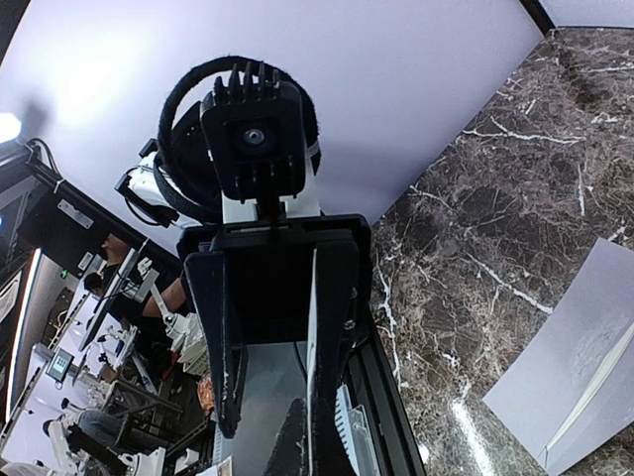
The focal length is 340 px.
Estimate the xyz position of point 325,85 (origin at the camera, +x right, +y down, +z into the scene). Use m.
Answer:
(0.035, -0.295, 0.610)

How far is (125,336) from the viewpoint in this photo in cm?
320.9

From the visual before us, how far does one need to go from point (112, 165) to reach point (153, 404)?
10.281 ft

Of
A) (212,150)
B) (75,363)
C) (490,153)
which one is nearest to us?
(212,150)

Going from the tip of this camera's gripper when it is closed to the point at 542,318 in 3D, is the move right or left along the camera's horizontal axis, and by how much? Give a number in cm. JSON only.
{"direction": "right", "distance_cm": 25.1}

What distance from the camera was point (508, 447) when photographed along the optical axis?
24.3 centimetres

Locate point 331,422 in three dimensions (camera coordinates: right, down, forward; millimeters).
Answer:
(6, 46, 77)

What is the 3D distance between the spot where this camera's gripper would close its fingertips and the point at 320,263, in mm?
66

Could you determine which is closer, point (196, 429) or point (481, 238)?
point (481, 238)

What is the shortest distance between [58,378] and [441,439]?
138.18 inches

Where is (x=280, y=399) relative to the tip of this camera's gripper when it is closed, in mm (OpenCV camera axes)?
(-51, 252, 501)

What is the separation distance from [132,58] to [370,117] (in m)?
0.497

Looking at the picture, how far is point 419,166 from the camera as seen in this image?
698 mm

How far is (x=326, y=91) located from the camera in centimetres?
61.6

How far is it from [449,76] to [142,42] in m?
0.625

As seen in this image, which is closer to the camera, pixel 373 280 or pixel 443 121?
pixel 373 280

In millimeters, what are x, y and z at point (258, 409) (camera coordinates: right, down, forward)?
(-102, 349, 634)

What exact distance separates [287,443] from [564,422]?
11.78 inches

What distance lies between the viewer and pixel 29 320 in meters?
4.205

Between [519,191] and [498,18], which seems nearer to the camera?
[519,191]

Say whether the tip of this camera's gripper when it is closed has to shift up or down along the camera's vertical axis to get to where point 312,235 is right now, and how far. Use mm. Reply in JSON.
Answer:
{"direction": "up", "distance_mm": 53}

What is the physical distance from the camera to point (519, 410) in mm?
258

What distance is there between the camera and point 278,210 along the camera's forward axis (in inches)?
6.62

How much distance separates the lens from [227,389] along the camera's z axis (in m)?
0.115

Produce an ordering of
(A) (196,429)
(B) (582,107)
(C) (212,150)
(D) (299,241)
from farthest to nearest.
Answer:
(A) (196,429) → (B) (582,107) → (D) (299,241) → (C) (212,150)

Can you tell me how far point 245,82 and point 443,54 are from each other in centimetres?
65.6

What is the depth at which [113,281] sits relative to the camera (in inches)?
32.18
